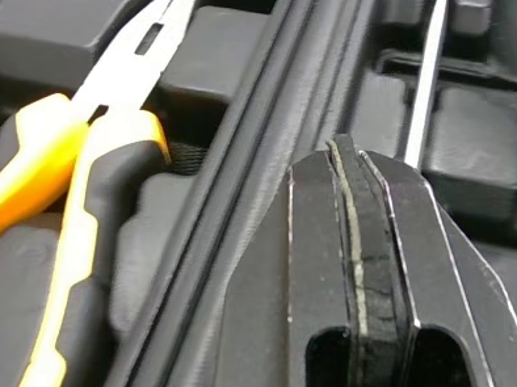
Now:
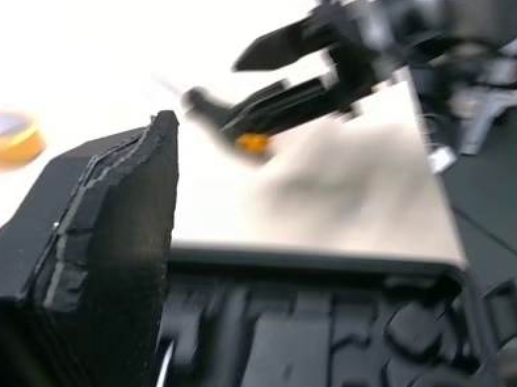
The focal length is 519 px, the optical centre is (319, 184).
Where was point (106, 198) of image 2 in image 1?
on the gripper
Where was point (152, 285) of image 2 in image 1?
on the gripper
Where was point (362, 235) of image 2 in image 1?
out of view
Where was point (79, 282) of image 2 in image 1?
on the gripper
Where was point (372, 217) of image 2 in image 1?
out of view
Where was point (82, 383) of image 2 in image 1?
on the gripper
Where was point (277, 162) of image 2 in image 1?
out of view
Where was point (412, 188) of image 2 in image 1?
out of view
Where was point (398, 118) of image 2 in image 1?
out of view
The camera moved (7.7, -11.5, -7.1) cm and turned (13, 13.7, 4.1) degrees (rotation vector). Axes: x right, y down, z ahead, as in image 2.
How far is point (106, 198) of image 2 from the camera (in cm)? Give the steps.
Same point in image 1: it moves with the camera, so can't triangulate
Depth by eye ~ 6.4 cm
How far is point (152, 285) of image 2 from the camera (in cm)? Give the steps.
Same point in image 1: it moves with the camera, so can't triangulate
Depth by eye ~ 8.1 cm
